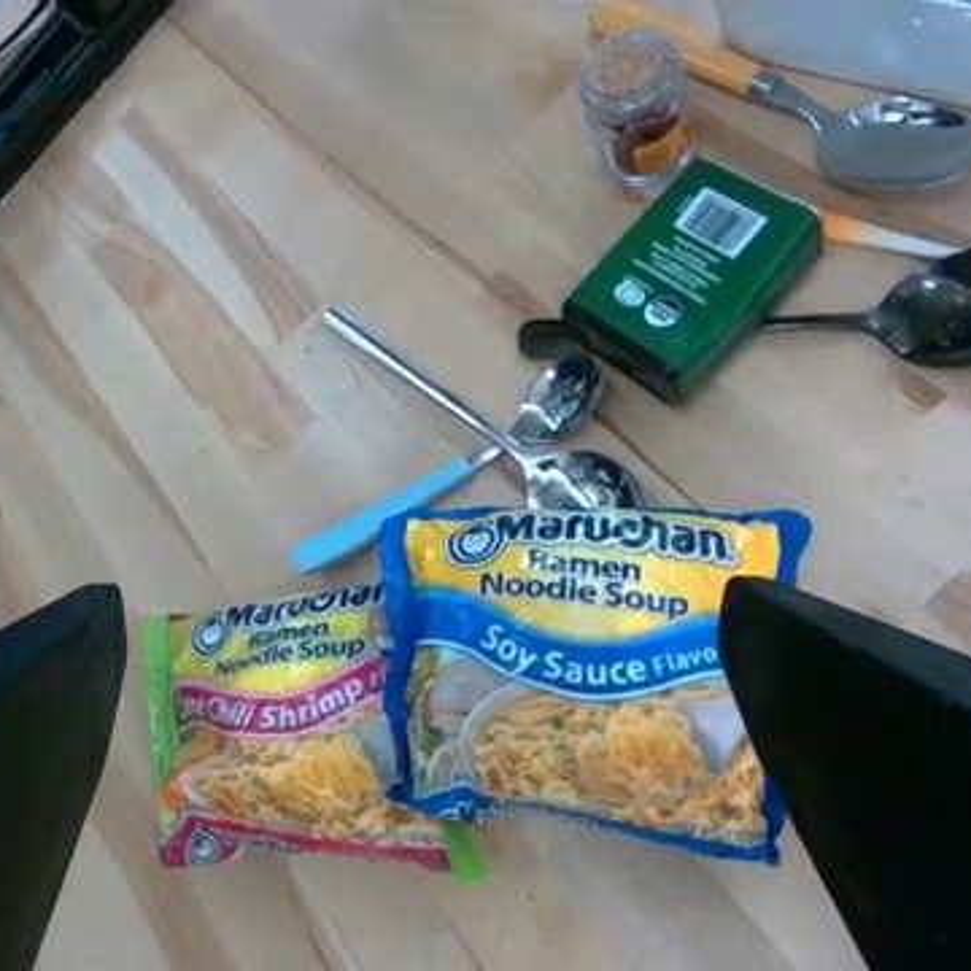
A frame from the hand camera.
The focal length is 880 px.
**Question:** Scanning the photo from top to bottom, which of the blue soy ramen pack or the spice jar would you reach last?
**Answer:** the blue soy ramen pack

**Question:** Were the green box located at 716,254 exchanged with an item placed at the very middle of the picture, in which direction, left or right, would the item be carried?
**Answer:** right

**Question:** Scanning the photo bottom row first and moving up, which gets encountered later, the spice jar or the blue soy ramen pack?
**Answer:** the spice jar

